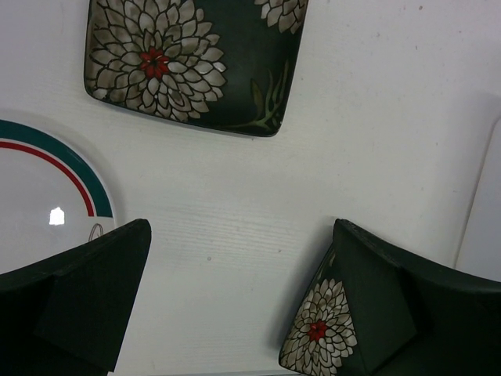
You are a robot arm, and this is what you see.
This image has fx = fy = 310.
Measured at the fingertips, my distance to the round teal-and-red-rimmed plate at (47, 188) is 0.23 m.
